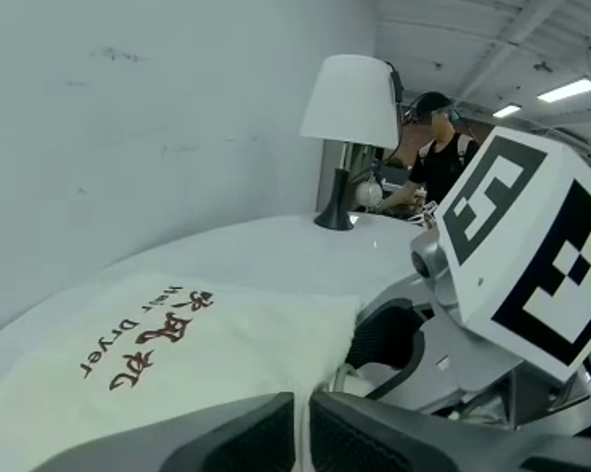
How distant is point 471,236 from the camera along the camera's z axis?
0.270 ft

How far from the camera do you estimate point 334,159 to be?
3.681ft

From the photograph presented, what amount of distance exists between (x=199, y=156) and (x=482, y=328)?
51.6 cm

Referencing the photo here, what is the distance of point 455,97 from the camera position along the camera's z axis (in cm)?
424.9

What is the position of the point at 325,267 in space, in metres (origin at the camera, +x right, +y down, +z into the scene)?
(0.048, 0.050, 0.387)

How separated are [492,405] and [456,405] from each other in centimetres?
2.0

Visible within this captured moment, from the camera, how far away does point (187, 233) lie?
0.475m

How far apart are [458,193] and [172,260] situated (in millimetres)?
378

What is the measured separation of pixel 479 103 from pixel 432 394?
6118mm

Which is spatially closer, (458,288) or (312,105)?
(458,288)

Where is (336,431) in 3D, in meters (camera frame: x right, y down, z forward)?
(0.016, 0.074, 0.073)

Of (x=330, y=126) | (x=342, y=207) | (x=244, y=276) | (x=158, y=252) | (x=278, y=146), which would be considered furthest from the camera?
(x=278, y=146)

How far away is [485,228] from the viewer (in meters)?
0.075

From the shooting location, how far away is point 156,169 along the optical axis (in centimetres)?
38.3

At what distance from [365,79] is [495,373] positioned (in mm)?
485

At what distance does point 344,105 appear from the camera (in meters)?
0.423

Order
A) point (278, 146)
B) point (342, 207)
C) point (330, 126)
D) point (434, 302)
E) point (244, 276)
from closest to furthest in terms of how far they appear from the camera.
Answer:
point (434, 302) < point (244, 276) < point (330, 126) < point (342, 207) < point (278, 146)

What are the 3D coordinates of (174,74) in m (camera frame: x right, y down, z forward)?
(-0.204, -0.283, 0.362)

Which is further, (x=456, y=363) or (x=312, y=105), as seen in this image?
(x=312, y=105)

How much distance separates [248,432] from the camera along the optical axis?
0.202 feet

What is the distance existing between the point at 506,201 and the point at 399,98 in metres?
0.460

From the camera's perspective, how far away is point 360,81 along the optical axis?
410 mm

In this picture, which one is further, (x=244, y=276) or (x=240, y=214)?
(x=240, y=214)
